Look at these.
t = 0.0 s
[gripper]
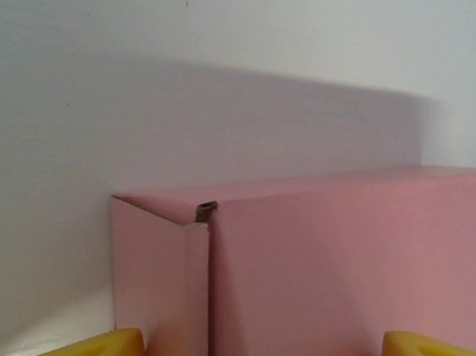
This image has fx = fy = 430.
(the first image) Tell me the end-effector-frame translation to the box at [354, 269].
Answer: 0.018 m to the right, 0.015 m up and 0.010 m forward
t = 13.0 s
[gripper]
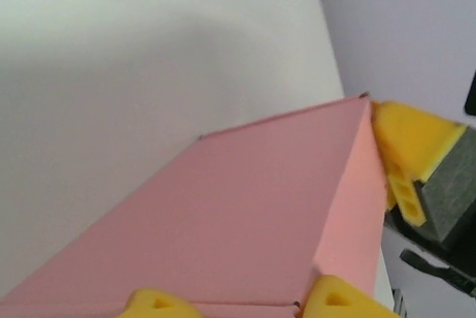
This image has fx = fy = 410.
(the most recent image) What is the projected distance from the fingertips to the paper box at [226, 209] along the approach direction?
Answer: about 0.039 m
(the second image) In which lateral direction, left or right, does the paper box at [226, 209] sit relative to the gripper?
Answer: left
